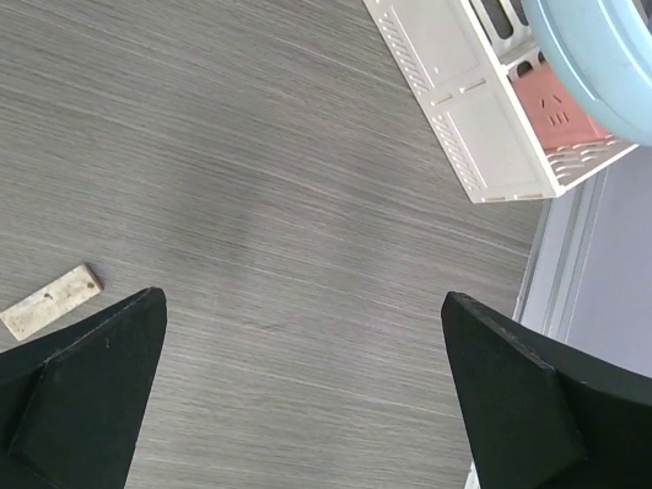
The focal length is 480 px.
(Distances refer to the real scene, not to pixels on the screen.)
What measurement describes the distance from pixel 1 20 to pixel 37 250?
0.452 feet

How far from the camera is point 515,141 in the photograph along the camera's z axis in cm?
29.5

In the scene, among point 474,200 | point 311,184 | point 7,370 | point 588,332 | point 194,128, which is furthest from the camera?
point 588,332

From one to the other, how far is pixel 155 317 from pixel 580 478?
0.358ft

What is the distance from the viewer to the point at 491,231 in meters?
0.382

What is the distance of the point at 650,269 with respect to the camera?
1.349ft

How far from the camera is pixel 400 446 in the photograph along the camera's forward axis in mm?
367

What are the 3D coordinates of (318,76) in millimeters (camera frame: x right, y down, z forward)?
(-5, -117, 335)

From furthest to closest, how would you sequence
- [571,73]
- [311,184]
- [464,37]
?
[311,184]
[464,37]
[571,73]

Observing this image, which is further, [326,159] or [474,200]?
[474,200]

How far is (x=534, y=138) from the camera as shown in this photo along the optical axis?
0.283m

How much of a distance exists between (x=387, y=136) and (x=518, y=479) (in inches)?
11.21

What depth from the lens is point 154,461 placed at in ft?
1.025

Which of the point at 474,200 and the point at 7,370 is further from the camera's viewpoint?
the point at 474,200

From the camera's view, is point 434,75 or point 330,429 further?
point 330,429

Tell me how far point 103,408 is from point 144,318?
1.14 inches

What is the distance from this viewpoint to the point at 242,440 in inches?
12.98

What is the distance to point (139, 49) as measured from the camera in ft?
0.980

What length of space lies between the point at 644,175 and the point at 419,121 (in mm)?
232

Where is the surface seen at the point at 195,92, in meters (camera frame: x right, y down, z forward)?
(-0.085, -0.099, 0.310)

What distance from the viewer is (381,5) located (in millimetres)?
328

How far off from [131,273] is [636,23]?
298 millimetres

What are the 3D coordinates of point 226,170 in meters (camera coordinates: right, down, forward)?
(-0.066, -0.050, 0.318)
